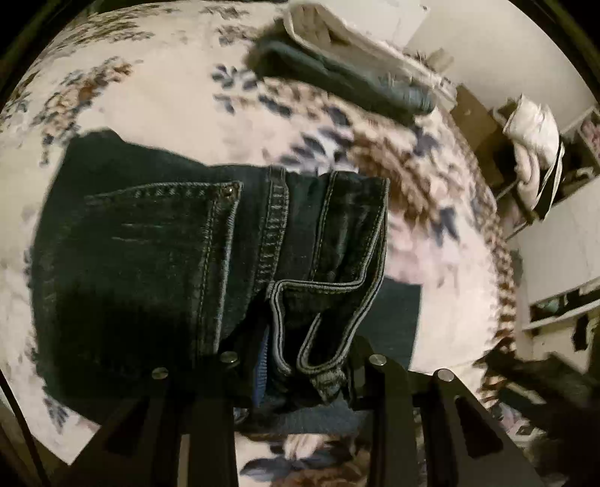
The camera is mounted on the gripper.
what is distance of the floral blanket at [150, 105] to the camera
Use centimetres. roughly 14.4 centimetres
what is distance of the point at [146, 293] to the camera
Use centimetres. roughly 9.3 centimetres
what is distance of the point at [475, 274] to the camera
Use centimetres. roughly 23.0 centimetres
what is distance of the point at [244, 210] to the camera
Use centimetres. roughly 10.7 centimetres
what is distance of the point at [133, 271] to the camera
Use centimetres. roughly 9.3 centimetres
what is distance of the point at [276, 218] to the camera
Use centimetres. roughly 11.0 centimetres
